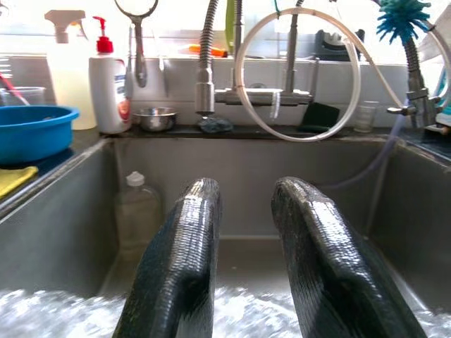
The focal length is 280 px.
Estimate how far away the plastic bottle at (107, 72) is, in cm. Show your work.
Physical size ≈ 19.4 cm
Edges: (101, 18), (114, 133)
Apparent size = √((114 - 101)² + (133 - 18)²) = 116 px
Depth = focal length × physical size / apparent size = 280 × 19.4 / 116 = 46.8 cm
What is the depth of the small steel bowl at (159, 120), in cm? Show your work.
Physical size ≈ 6.6 cm
Edges: (139, 120), (175, 120)
Apparent size = 175 - 139 = 36 px
Depth = focal length × physical size / apparent size = 280 × 6.6 / 36 = 51.3 cm
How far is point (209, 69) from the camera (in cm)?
33.5
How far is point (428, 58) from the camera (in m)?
0.516
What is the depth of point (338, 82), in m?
0.546
